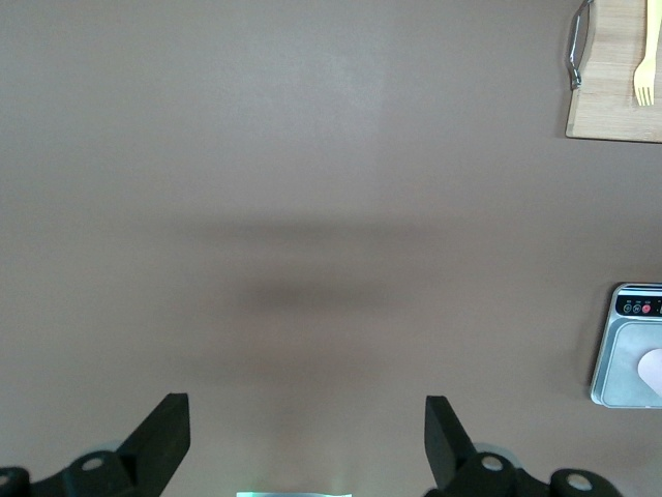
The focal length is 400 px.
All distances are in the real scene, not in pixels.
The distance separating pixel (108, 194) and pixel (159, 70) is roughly 17.3 cm.
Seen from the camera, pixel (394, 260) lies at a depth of 57.0 cm.
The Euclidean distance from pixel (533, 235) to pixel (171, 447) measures 56.0 cm.
